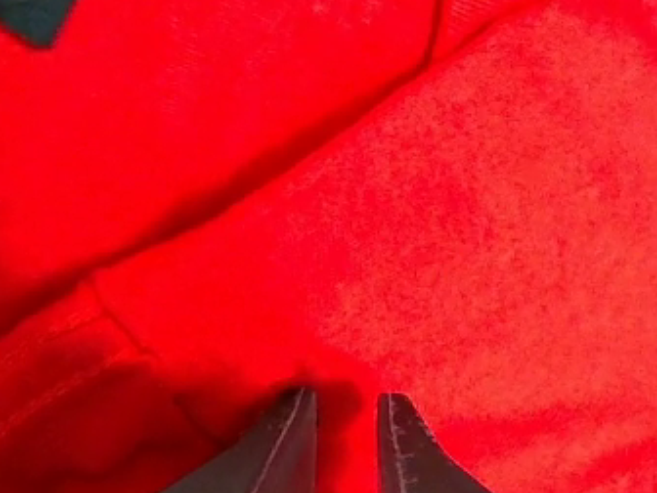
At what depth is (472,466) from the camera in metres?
0.099

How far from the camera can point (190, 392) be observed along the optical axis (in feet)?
0.432

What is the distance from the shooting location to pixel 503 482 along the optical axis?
0.093 m

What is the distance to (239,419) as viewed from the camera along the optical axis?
5.12 inches

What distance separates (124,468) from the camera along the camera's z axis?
0.129 meters

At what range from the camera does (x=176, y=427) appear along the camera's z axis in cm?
13.3
